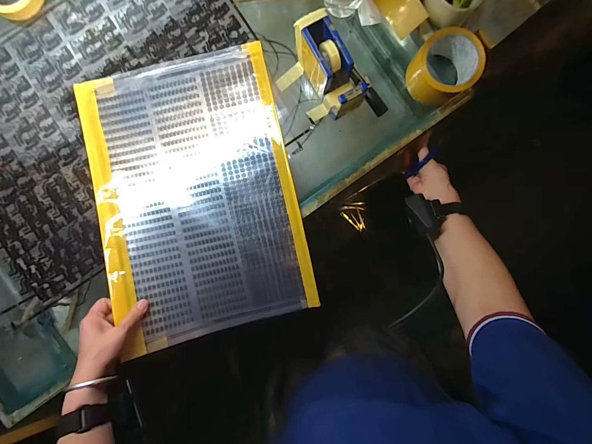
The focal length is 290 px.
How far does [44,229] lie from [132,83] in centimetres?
29.7

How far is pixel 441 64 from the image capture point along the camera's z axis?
1.661 ft

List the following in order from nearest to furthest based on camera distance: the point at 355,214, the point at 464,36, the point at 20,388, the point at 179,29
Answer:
the point at 464,36
the point at 179,29
the point at 20,388
the point at 355,214

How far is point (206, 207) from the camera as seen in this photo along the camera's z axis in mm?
495

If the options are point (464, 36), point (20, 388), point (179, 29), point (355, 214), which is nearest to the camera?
point (464, 36)

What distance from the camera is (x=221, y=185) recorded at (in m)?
0.493

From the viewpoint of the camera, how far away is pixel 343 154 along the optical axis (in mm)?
667

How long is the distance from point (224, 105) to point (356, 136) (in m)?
0.312

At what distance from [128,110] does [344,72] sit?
36.5 cm

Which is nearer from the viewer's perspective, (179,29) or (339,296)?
(179,29)

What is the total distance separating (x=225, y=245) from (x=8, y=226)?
1.260 feet

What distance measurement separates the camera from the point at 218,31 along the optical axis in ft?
1.604

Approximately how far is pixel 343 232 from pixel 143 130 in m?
0.996

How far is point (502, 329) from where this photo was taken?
30.8 centimetres

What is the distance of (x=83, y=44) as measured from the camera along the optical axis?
49.1 cm

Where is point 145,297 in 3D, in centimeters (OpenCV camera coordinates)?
(-24.6, 12.3, 47.0)

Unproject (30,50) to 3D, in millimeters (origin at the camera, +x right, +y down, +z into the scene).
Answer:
(-455, -295, 494)

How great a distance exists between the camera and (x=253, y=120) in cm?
48.9

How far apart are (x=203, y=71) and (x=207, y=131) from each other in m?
0.100

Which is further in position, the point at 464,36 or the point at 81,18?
the point at 81,18

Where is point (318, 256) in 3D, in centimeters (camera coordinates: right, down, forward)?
(10.8, 17.1, 141.0)

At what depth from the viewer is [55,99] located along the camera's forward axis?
0.495 metres
